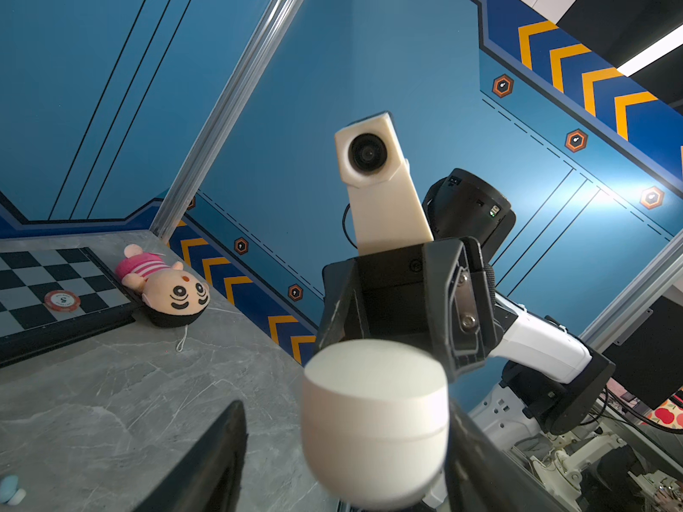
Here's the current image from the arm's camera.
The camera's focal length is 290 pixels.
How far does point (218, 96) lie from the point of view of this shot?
720 millimetres

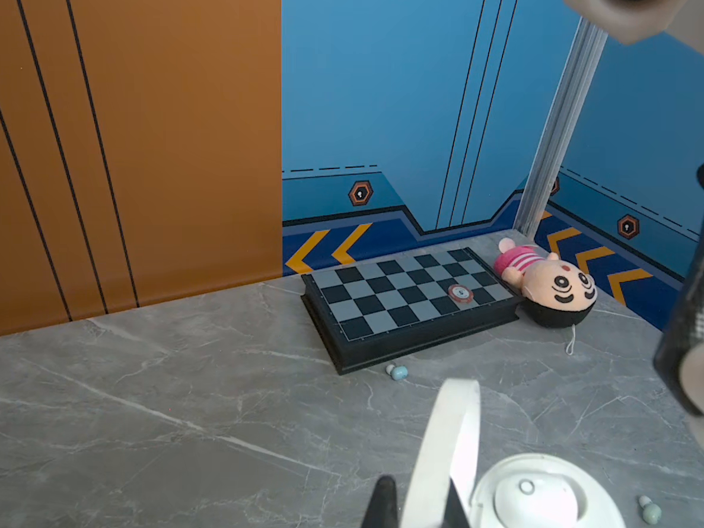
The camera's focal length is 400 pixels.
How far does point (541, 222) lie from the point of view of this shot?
900 millimetres

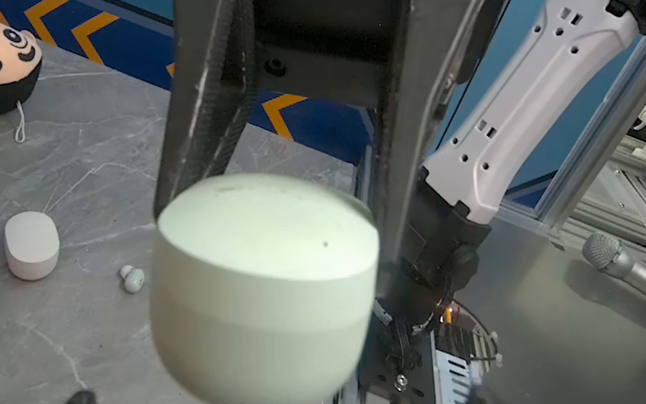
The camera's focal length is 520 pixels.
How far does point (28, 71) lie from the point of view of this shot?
550 millimetres

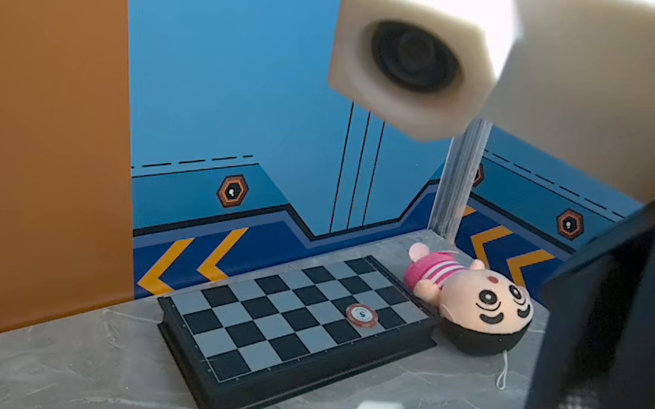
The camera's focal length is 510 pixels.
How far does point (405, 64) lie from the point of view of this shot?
106 millimetres

